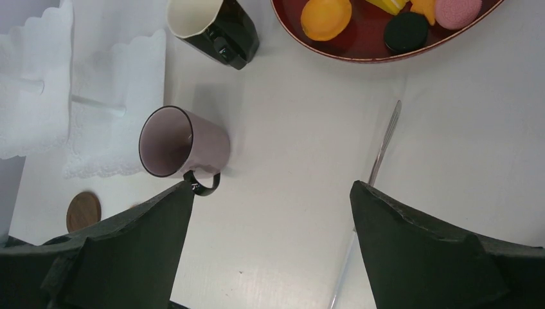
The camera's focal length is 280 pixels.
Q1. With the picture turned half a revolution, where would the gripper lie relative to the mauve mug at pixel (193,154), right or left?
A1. left

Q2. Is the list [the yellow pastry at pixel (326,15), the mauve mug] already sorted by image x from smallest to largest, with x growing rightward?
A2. no

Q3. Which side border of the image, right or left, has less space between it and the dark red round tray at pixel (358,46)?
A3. right

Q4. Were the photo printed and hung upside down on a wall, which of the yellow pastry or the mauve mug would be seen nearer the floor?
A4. the yellow pastry

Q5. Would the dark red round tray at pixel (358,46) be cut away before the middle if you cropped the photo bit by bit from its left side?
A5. no

